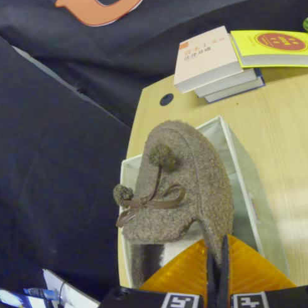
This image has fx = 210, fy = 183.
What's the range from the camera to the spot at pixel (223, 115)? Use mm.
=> 501 millimeters
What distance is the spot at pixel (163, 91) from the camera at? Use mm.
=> 757 millimeters
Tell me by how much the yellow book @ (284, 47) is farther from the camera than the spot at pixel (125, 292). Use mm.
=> 293 millimeters
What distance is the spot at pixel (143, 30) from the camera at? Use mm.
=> 651 millimeters
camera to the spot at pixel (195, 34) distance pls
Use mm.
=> 641 millimeters
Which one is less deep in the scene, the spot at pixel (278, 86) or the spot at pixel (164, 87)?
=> the spot at pixel (278, 86)
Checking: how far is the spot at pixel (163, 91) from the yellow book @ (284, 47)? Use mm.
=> 475 millimeters
